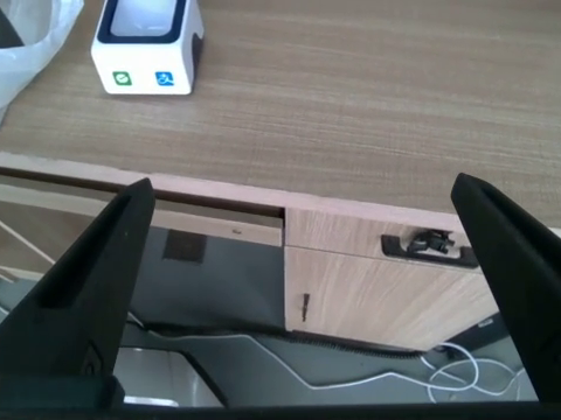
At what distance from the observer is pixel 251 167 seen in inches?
14.57

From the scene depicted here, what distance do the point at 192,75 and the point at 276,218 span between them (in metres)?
0.192

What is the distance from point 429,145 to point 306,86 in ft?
0.476

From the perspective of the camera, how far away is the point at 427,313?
27.53 inches

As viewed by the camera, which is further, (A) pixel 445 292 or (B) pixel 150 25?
(A) pixel 445 292

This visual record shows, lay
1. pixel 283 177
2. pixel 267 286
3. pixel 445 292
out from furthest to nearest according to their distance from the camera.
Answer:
1. pixel 267 286
2. pixel 445 292
3. pixel 283 177

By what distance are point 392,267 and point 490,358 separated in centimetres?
79.4

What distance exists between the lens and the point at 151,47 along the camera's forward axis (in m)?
0.381

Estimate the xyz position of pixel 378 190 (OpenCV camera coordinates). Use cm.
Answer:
(9.3, -1.9, 36.7)

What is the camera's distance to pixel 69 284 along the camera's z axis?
82 millimetres

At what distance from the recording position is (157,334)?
1037 mm

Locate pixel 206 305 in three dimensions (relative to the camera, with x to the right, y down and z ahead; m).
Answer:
(-0.194, 0.247, 0.993)

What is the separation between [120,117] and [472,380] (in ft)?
3.688

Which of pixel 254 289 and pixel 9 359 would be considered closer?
pixel 9 359

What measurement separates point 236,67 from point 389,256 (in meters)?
0.286

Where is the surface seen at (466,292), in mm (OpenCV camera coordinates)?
(278, 123, 578)

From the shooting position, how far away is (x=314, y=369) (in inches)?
42.74

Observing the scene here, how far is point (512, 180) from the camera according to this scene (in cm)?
37.7

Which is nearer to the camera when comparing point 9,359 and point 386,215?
point 9,359

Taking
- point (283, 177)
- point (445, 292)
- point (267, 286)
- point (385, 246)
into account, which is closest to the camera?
point (283, 177)

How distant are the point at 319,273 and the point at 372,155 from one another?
10.47 inches

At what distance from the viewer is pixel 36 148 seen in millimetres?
382

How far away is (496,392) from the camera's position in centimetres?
104.9
